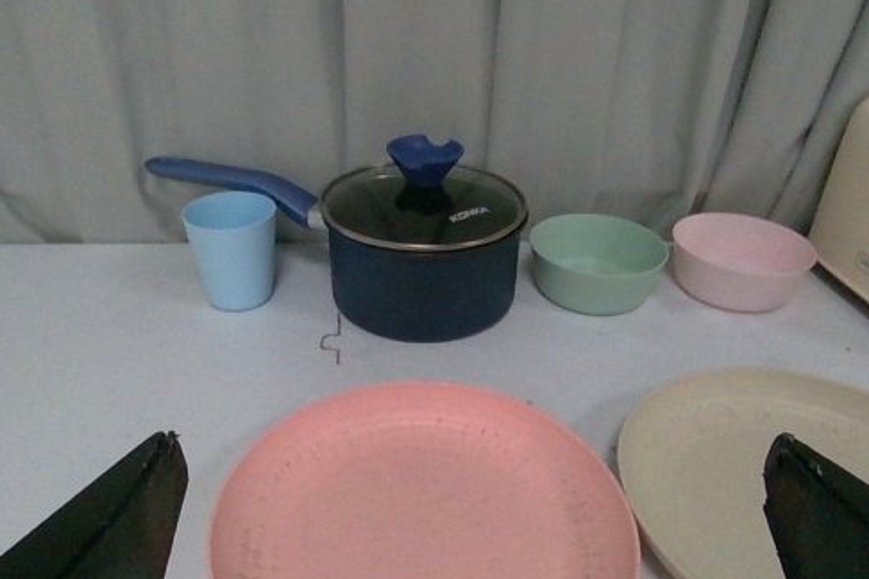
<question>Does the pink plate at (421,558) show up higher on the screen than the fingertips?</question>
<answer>No.</answer>
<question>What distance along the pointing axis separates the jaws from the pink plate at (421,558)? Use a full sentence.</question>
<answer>The forward distance from the fingertips along the gripper's pointing direction to the pink plate at (421,558) is 19.0 centimeters.</answer>
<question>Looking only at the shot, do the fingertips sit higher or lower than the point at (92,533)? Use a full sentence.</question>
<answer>The fingertips are higher in the shot.</answer>
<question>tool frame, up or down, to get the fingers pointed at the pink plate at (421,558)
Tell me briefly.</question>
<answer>Move the gripper down.</answer>
